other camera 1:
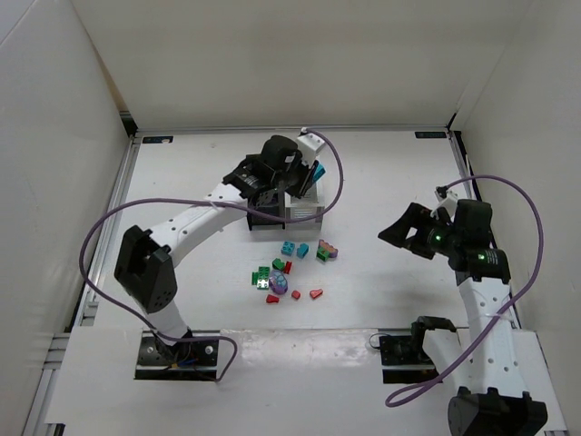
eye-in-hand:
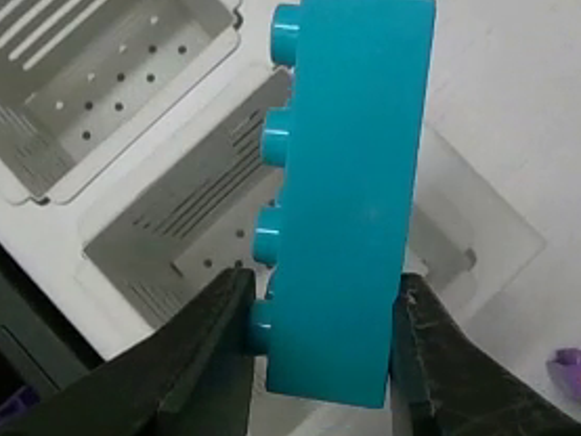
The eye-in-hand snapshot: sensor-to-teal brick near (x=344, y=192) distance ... 13 centimeters
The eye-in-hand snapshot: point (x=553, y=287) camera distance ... 34 centimeters
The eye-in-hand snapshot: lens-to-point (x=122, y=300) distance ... 22 centimeters
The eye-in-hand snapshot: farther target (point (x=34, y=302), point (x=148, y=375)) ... point (x=34, y=302)
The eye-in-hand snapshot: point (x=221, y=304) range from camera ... 12 centimeters
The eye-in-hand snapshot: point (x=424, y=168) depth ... 22 centimeters
